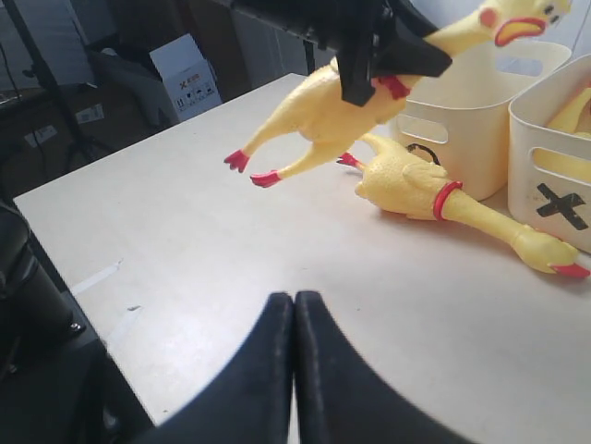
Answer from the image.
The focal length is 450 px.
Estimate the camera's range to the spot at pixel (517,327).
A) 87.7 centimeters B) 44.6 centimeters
B

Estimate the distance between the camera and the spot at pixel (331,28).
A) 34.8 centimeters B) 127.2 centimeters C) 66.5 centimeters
A

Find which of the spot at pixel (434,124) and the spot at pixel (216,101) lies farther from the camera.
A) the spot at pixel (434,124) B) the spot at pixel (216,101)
B

